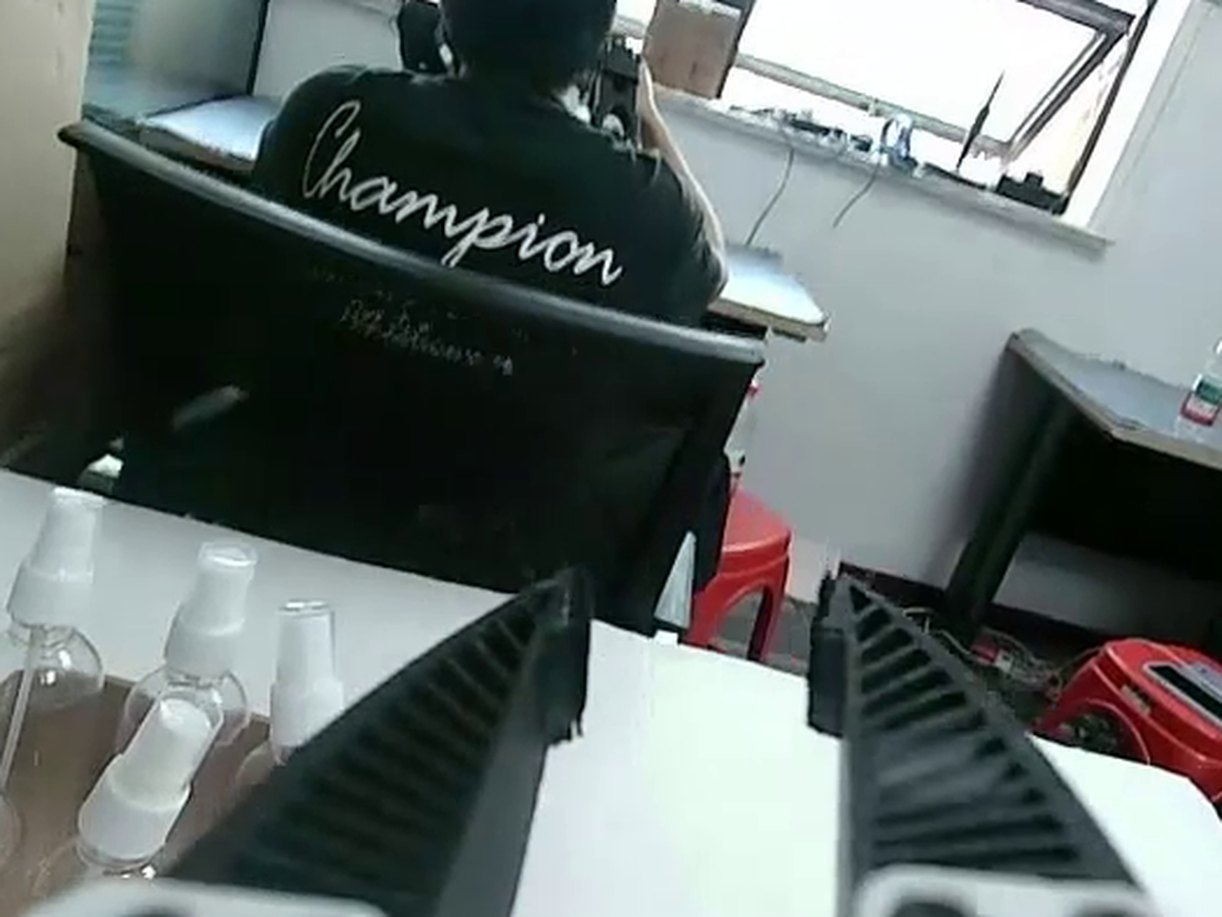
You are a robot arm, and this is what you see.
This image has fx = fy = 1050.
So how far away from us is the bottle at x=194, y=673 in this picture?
340 millimeters
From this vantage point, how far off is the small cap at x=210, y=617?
334 millimeters
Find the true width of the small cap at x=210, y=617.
18 millimeters
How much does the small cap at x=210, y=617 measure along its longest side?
43 millimeters
